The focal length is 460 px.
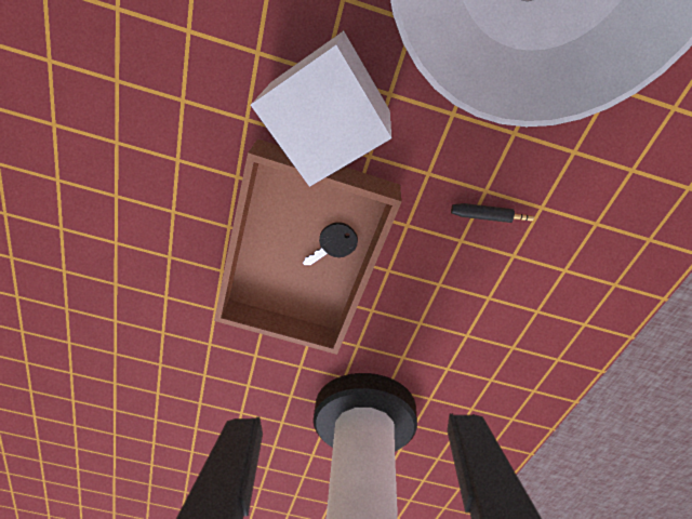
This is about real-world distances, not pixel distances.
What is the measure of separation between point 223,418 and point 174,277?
0.162m

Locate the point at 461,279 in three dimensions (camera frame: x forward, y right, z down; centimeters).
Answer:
(33.0, 8.2, 1.4)

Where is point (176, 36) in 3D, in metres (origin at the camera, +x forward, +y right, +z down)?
(0.254, -0.093, -0.123)

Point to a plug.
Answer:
[488, 213]

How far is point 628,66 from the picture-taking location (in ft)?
0.760

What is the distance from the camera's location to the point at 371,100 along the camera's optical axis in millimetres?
224

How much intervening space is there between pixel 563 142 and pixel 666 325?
4.142 ft

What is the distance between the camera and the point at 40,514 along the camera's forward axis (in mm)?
551

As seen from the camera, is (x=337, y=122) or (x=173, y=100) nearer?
(x=337, y=122)

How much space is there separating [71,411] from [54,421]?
0.028 m

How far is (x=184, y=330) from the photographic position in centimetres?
37.4

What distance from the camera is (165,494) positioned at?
510mm

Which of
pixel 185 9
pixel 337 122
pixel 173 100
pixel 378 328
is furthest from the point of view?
pixel 378 328

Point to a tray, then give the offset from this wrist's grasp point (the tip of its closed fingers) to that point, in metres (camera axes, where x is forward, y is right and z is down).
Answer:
(292, 235), offset (0.214, -0.038, -0.053)

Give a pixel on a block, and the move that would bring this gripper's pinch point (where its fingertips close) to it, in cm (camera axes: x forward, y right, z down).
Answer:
(324, 110), offset (12.1, -1.2, -10.7)

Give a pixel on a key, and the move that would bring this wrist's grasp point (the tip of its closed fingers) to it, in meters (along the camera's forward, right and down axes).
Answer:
[334,242], offset (0.211, -0.010, -0.047)

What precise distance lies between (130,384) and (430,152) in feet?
1.085

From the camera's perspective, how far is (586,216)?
0.297m

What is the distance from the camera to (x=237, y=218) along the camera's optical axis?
0.286 meters

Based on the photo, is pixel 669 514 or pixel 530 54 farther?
pixel 669 514

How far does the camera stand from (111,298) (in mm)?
360
